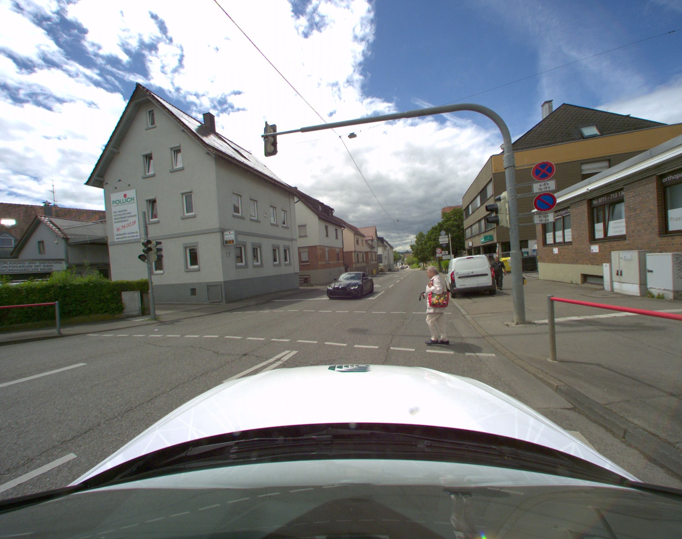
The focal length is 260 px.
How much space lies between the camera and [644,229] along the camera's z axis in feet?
26.7

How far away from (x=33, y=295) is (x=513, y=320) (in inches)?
602

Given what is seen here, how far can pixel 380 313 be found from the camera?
8.64 m

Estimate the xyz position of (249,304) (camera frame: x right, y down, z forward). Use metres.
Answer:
(-5.07, 1.92, 13.45)

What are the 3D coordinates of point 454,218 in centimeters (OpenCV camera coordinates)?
(1850, -836, 4354)

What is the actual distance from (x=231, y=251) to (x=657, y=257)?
17.6m

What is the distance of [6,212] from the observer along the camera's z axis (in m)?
34.0

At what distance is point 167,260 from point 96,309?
599 centimetres

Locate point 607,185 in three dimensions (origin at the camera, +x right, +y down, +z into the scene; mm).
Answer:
(9845, -3062, 9600)

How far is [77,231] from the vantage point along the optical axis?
17.8 m

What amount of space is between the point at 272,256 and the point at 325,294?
5604mm

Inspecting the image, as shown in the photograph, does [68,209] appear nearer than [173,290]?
No

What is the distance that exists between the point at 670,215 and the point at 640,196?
1.07 metres

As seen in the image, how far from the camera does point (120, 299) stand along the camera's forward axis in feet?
34.6

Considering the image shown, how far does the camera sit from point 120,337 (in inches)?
292

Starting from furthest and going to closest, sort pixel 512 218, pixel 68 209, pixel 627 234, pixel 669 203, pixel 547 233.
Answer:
pixel 68 209 → pixel 547 233 → pixel 627 234 → pixel 669 203 → pixel 512 218

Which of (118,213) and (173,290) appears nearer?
(173,290)

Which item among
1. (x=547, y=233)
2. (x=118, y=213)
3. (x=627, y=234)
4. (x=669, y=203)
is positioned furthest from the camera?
(x=118, y=213)

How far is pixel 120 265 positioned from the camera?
16760 mm

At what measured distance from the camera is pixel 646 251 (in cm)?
784

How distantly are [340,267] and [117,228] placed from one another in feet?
75.6

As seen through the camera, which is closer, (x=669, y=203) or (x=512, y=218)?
(x=512, y=218)

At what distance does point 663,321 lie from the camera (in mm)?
4934
